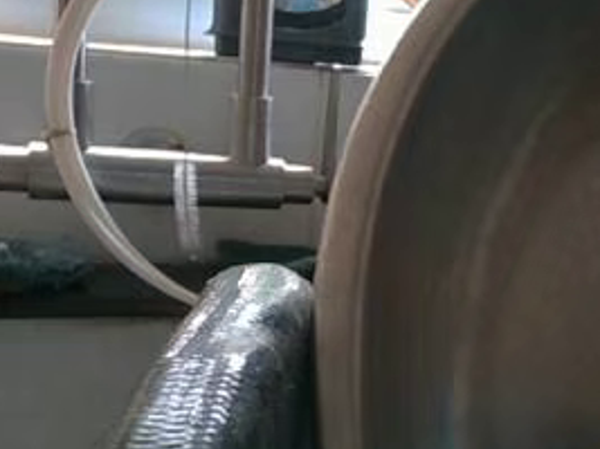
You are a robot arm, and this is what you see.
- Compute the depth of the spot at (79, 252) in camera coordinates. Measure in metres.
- Approx. 0.516 m
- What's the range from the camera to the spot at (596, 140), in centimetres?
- Approx. 14.3 cm
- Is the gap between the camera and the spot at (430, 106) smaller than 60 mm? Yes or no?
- No
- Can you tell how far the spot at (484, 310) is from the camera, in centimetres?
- Approx. 12.7 cm
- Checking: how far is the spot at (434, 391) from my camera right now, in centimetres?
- Approx. 11.7 cm
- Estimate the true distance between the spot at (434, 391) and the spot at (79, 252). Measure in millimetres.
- Approx. 421 mm
